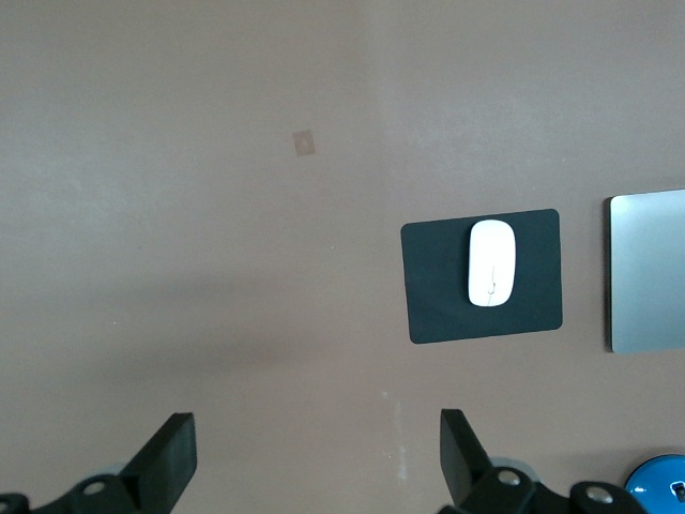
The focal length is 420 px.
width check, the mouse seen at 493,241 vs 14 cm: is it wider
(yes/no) No
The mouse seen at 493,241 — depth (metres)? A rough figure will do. 0.52 m
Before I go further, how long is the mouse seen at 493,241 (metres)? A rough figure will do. 0.11 m
